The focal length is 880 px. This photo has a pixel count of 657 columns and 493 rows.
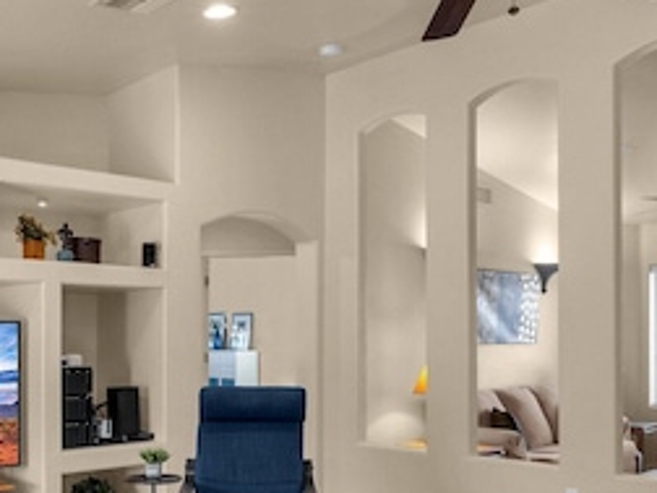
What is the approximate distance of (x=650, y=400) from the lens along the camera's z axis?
8.81 m

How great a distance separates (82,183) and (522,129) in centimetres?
357

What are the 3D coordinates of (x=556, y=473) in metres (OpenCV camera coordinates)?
(1.29, 1.30, 5.06)

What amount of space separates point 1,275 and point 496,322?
4.66 metres

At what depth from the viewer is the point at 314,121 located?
6.35 meters

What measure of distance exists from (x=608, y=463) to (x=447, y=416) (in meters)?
1.06

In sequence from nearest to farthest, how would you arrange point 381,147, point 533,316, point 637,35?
point 637,35 < point 381,147 < point 533,316

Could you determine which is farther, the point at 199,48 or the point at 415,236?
the point at 415,236

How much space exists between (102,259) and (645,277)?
5464 mm

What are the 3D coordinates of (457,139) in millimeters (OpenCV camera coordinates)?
(793, -650, 5718)

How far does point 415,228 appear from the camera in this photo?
747 centimetres

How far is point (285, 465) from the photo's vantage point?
4426 mm

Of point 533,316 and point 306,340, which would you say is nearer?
point 306,340

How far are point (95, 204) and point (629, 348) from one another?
552 cm

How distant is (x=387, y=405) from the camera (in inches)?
274

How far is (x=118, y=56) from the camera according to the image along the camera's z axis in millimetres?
5388

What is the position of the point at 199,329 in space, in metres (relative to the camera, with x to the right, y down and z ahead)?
(-0.84, 0.55, 5.64)

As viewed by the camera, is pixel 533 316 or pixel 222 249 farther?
pixel 533 316

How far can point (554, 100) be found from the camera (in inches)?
257

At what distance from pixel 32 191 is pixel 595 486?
368 centimetres

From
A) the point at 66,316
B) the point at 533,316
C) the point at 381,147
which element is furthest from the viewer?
the point at 533,316

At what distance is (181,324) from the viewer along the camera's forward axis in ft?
18.2

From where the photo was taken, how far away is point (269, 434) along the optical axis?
4475mm
